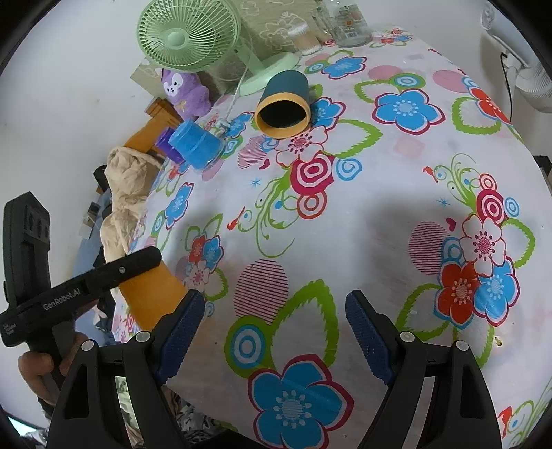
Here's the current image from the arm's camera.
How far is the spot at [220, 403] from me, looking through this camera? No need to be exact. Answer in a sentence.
The spot at [220, 403] lies at roughly 15 centimetres from the camera.
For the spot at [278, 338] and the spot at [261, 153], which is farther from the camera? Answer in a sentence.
Comparing the spot at [278, 338] with the spot at [261, 153], the object at greater depth is the spot at [261, 153].
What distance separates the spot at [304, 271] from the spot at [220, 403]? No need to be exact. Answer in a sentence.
The distance separating the spot at [304, 271] and the spot at [220, 403] is roughly 15 centimetres.
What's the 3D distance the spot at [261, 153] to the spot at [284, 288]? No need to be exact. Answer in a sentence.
Measured in 3D, the distance from the spot at [261, 153] to the spot at [284, 288] is 18 centimetres.
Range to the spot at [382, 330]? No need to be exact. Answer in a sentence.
The distance from the camera to the spot at [382, 330] comes out to 7 centimetres.
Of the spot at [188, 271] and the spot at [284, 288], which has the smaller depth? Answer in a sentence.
The nearer to the camera, of the spot at [188, 271] and the spot at [284, 288], is the spot at [284, 288].
